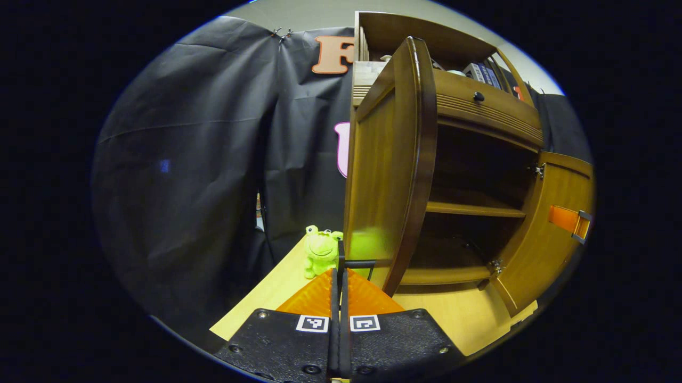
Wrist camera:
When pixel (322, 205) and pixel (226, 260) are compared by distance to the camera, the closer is pixel (226, 260).
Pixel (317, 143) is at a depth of 74.2 centimeters.
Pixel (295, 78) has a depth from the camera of 62.7 centimeters.
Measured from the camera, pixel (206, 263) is 39.0 centimeters away.
